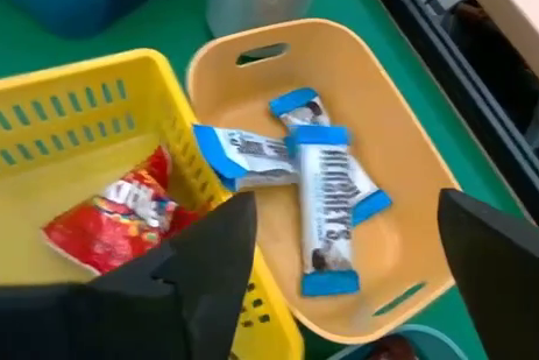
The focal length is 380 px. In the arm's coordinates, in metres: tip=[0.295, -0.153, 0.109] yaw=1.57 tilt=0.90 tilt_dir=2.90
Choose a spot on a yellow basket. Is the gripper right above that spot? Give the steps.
Yellow basket: at (47, 132)
Spot straight below the gripper: (269, 279)
Gap right in the image ≈ -0.114 m
Gap up in the image ≈ 0.056 m
Image right, in the arm's axes = (cos(yaw), sin(yaw)) = (cos(1.57), sin(1.57)) = (0.001, 1.000)
Image up, in the arm's axes = (-sin(yaw), cos(yaw)) = (-1.000, 0.001)
Move = gap right · image right + gap up · image up = -0.114 · (0.001, 1.000) + 0.056 · (-1.000, 0.001) = (-0.056, -0.114) m
New position = tip + move = (0.295, -0.153) + (-0.056, -0.114) = (0.239, -0.267) m
Distance to move = √((-0.056)² + (-0.114)²) = 0.127 m
Lined up (within 0.02 m)? 0.127 ≥ 0.02, so no
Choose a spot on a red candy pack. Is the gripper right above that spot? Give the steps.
Red candy pack: at (119, 224)
Spot straight below the gripper: (269, 279)
Gap right in the image ≈ -0.073 m
Gap up in the image ≈ 0.015 m
Image right, in the arm's axes = (cos(yaw), sin(yaw)) = (cos(1.57), sin(1.57)) = (0.001, 1.000)
Image up, in the arm's axes = (-sin(yaw), cos(yaw)) = (-1.000, 0.001)
Move = gap right · image right + gap up · image up = -0.073 · (0.001, 1.000) + 0.015 · (-1.000, 0.001) = (-0.015, -0.073) m
New position = tip + move = (0.295, -0.153) + (-0.015, -0.073) = (0.280, -0.226) m
Distance to move = √((-0.015)² + (-0.073)²) = 0.075 m
Lined up (within 0.02 m)? 0.075 ≥ 0.02, so no
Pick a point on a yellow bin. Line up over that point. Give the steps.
Yellow bin: at (326, 62)
Spot straight below the gripper: (269, 279)
Gap right in the image ≈ 0.022 m
Gap up in the image ≈ 0.122 m
Image right, in the arm's axes = (cos(yaw), sin(yaw)) = (cos(1.57), sin(1.57)) = (0.001, 1.000)
Image up, in the arm's axes = (-sin(yaw), cos(yaw)) = (-1.000, 0.001)
Move = gap right · image right + gap up · image up = 0.022 · (0.001, 1.000) + 0.122 · (-1.000, 0.001) = (-0.122, 0.022) m
New position = tip + move = (0.295, -0.153) + (-0.122, 0.022) = (0.173, -0.131) m
Distance to move = √((-0.122)² + 0.022²) = 0.124 m
Lined up already (within 0.02 m)? 0.124 ≥ 0.02, so no
